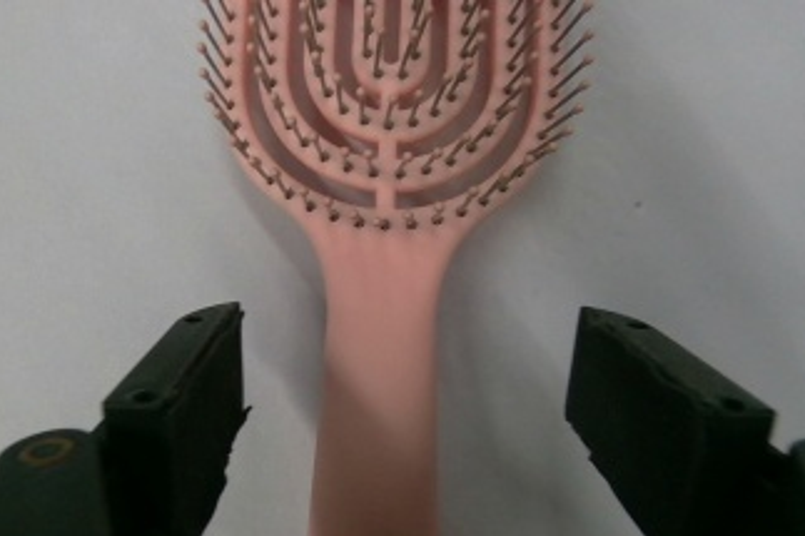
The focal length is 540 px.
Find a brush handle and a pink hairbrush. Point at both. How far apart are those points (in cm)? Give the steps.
Brush handle: at (375, 504), depth ≈ 9.8 cm
Pink hairbrush: at (395, 108), depth ≈ 10.4 cm
Offset in the image plane ≈ 7.4 cm
Depth offset = 10.4 - 9.8 = 0.6 cm
Distance = √(offset in the image plane² + depth offset²) = √(7.4² + 0.6²) = 7.4 cm
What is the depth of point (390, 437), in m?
0.098
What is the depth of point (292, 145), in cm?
10.5
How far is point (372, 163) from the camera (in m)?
0.102
